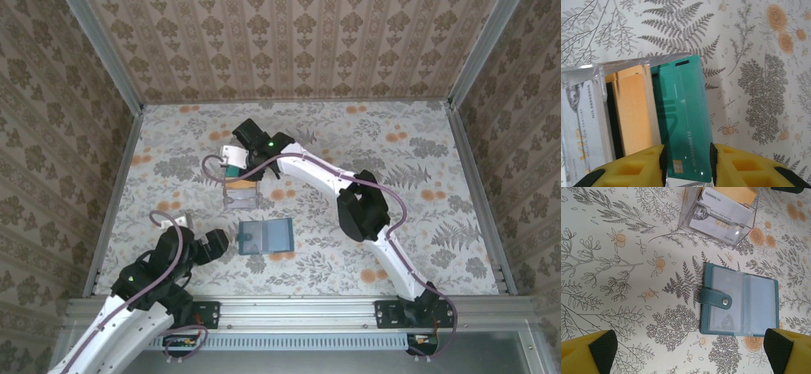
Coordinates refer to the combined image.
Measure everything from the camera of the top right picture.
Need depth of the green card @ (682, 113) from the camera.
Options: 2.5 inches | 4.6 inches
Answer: 4.6 inches
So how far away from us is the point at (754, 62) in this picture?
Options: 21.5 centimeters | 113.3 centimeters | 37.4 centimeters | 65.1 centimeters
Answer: 21.5 centimeters
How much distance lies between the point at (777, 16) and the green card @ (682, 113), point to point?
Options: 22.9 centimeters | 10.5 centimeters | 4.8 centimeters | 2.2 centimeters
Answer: 22.9 centimeters
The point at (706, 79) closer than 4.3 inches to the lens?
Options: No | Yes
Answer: No
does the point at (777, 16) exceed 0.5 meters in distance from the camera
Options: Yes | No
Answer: No
